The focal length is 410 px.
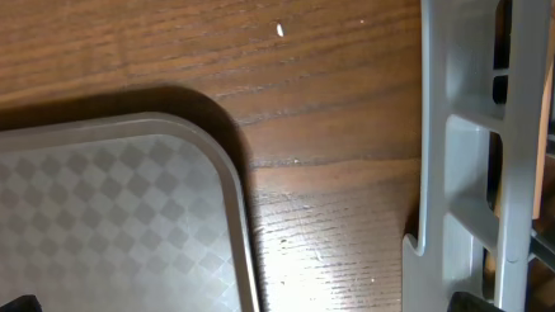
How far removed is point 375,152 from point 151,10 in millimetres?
142

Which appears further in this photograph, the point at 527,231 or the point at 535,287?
the point at 535,287

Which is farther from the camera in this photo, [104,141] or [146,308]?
[146,308]

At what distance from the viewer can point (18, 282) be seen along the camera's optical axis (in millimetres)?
261

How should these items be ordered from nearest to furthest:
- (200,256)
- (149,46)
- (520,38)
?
(520,38) → (149,46) → (200,256)

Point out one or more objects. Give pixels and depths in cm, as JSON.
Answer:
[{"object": "rack", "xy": [429, 288], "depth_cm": 20.0}]

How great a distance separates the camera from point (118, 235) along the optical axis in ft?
0.812

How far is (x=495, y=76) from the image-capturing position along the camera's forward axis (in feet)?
0.512

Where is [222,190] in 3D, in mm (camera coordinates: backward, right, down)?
(-236, -32, 20)

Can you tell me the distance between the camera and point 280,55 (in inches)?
8.65

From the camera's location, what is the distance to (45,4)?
0.219 m

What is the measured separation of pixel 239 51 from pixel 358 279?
0.150m

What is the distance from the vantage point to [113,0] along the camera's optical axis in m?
0.216

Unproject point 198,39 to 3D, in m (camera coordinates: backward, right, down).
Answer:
(-0.220, -0.042, -0.062)

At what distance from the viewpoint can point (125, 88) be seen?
228 millimetres

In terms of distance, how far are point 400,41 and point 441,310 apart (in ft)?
0.425

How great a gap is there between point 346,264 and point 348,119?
0.284ft

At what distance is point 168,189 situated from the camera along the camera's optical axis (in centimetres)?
23.8
